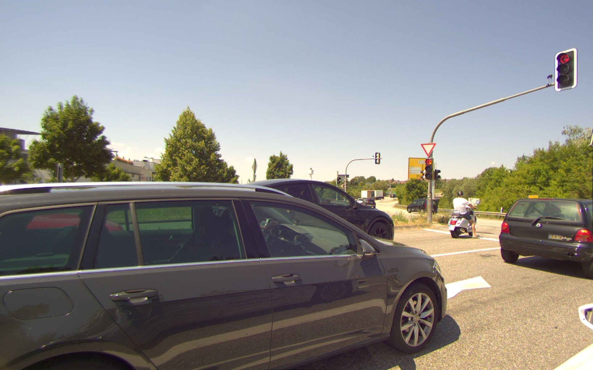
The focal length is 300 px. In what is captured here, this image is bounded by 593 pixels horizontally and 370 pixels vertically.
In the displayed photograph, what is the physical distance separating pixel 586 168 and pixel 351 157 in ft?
82.9

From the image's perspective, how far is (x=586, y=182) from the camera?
2999cm

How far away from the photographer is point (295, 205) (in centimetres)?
233

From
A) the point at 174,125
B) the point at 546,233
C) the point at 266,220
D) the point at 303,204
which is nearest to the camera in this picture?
the point at 303,204

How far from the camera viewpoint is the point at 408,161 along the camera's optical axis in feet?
170

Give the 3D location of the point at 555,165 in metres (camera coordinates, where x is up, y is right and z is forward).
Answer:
(2.88, 35.64, 42.18)

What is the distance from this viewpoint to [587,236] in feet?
17.8

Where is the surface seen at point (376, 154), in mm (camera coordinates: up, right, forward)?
(3848, 9676, 37746)

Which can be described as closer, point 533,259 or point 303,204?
point 303,204

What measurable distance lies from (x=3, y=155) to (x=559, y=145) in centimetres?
6349

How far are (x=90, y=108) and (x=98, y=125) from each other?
5.22ft

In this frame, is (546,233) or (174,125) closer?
(546,233)

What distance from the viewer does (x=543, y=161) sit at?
42998 mm

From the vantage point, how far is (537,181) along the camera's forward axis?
40792mm

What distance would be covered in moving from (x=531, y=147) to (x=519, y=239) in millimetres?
50384

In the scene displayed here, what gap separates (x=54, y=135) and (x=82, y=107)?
2925 millimetres

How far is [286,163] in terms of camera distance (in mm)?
48618

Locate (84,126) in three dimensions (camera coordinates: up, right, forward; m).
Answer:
(4.57, -16.86, 23.97)

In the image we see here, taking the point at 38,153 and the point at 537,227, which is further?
the point at 38,153

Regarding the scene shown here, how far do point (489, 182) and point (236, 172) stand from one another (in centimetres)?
5571

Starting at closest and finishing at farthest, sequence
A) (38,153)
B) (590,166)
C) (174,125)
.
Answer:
(38,153)
(174,125)
(590,166)

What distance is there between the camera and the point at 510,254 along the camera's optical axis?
665cm

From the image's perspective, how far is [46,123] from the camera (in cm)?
2165
